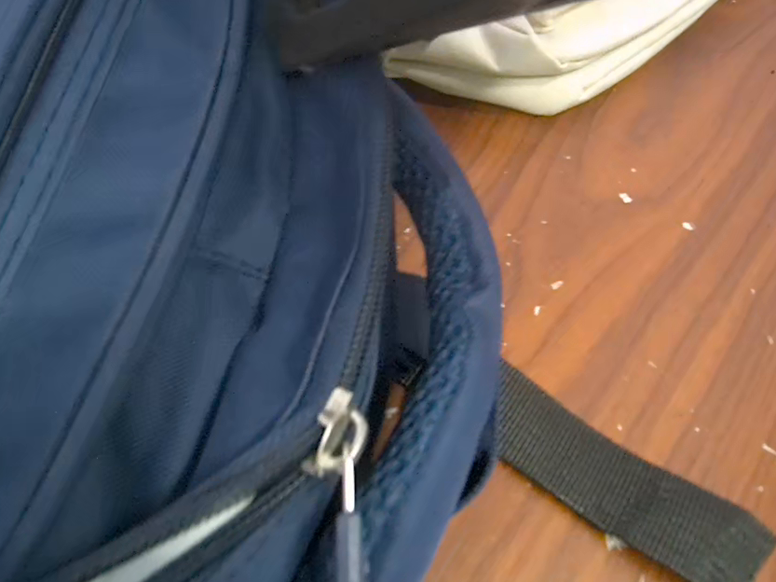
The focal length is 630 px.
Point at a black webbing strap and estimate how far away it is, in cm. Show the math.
Position in the image: (660, 513)
Opposite edges: (595, 527), (641, 459)
Apparent size = √((641 − 595)² + (527 − 459)²) = 82 px
Real size ≈ 2.3 cm
Depth = focal length × real size ÷ apparent size = 630 × 2.3 ÷ 82 = 17.7 cm
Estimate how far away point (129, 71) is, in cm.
13.0
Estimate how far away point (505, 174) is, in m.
0.24
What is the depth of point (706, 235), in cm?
22.9
